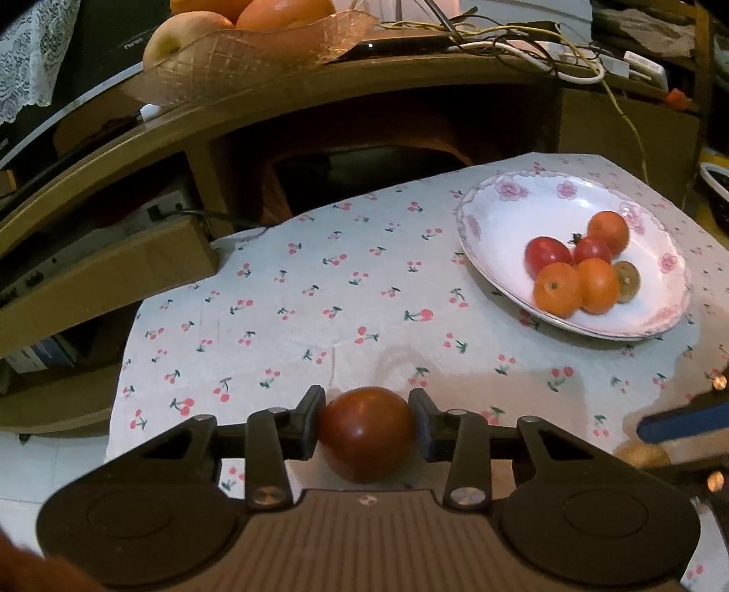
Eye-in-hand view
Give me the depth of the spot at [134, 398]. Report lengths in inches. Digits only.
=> 7.3
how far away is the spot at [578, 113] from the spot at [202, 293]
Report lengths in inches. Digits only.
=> 18.5
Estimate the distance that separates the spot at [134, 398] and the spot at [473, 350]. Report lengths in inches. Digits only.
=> 8.7
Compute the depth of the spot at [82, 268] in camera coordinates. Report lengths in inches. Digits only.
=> 9.0
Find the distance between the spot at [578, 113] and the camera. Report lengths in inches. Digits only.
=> 12.2
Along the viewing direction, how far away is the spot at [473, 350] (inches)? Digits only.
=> 7.3
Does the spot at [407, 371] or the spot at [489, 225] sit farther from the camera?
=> spot at [489, 225]
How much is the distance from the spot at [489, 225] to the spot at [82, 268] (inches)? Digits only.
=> 14.1
